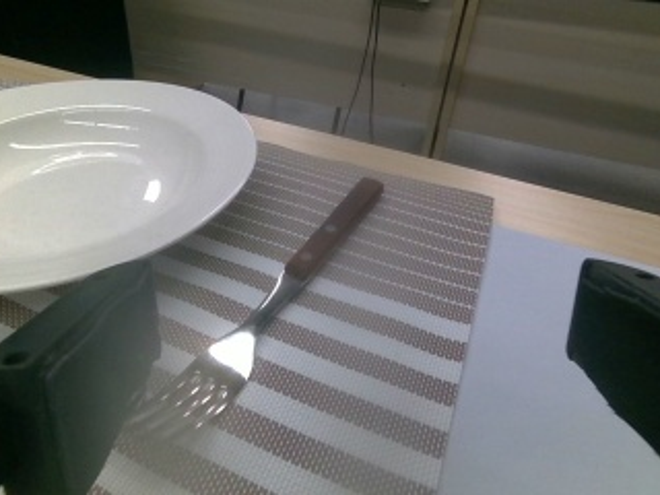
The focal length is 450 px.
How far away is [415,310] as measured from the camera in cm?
21.2

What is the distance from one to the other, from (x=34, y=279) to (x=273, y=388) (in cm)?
10.0

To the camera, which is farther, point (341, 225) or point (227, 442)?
point (341, 225)

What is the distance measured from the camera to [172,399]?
0.169 metres

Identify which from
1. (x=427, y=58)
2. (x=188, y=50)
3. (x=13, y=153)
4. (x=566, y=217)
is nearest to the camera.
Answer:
(x=13, y=153)

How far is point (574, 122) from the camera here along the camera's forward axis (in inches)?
48.63

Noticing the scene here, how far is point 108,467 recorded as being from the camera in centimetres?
14.8

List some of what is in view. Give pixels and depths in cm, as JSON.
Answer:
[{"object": "fork", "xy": [285, 285], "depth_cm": 21.6}]

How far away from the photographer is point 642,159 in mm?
1224

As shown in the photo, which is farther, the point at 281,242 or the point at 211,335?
the point at 281,242

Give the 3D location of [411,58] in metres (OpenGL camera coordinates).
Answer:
(0.233, 0.541, -1.284)

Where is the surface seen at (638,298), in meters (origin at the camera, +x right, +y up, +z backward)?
(0.046, -0.008, -0.067)

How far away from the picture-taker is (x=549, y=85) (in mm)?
1208

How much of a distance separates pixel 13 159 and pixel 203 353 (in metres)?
0.196

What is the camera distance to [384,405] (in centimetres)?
17.3

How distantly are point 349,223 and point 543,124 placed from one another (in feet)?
4.013

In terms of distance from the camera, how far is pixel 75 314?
2.68 inches

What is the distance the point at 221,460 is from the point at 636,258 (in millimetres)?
266
